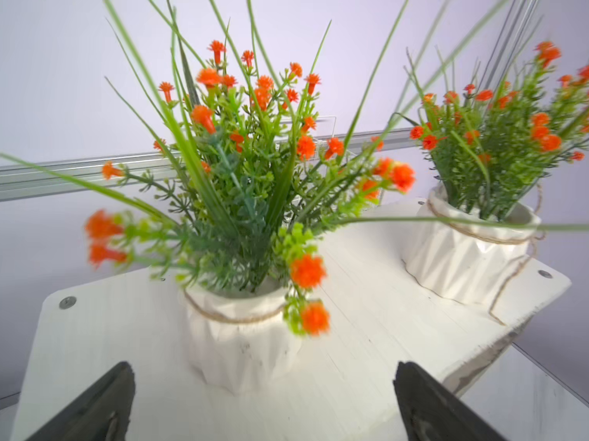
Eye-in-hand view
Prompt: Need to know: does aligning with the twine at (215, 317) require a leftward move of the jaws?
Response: yes

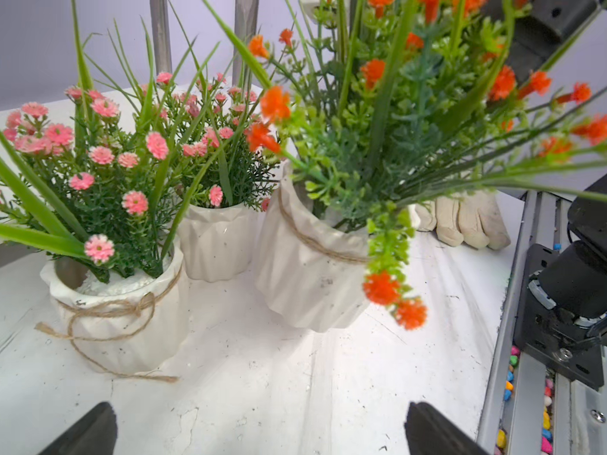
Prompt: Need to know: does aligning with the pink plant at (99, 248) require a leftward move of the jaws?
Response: yes

